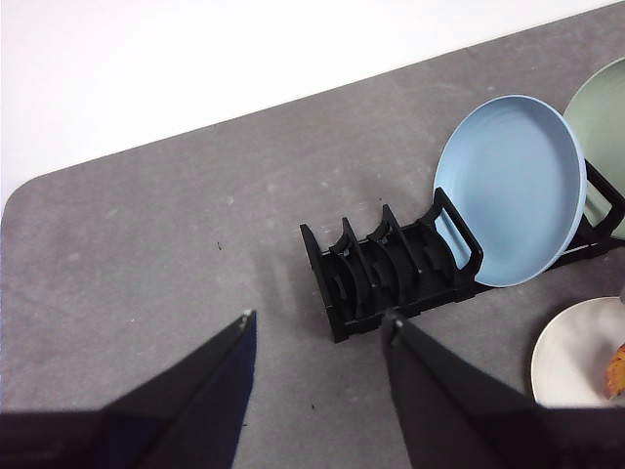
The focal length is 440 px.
With the gripper as reference, the light blue plate seen at (512, 187) sits to the right.
The forward offset of the black plate rack seen at (391, 274) from the gripper's fingertips along the tool axis is 37 cm.
In the pointing direction, the distance still to close between the jaws and the light blue plate seen at (512, 187) is 36 cm.
To reach the black plate rack seen at (391, 274), the hand has to go right.
